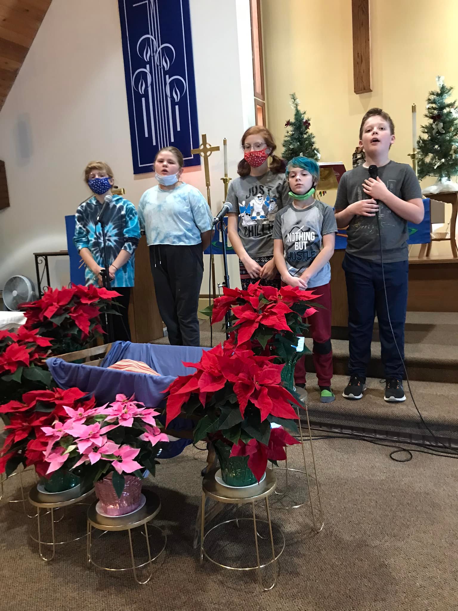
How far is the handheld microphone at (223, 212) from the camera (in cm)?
204.3
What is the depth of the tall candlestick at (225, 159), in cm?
385.2
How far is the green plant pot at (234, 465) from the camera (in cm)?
135.0
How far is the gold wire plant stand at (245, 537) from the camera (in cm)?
135.2
